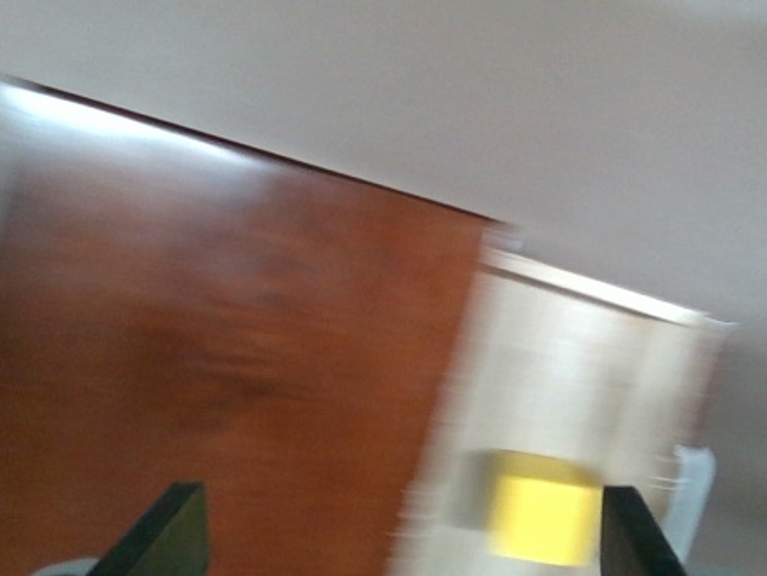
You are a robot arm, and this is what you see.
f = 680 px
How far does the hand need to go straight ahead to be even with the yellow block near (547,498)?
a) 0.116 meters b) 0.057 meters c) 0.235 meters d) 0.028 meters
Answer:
c
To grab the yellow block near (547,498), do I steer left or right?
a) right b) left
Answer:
a
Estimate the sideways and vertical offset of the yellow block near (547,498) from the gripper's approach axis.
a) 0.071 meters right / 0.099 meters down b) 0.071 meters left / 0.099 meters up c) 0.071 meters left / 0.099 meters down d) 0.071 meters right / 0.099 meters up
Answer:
a
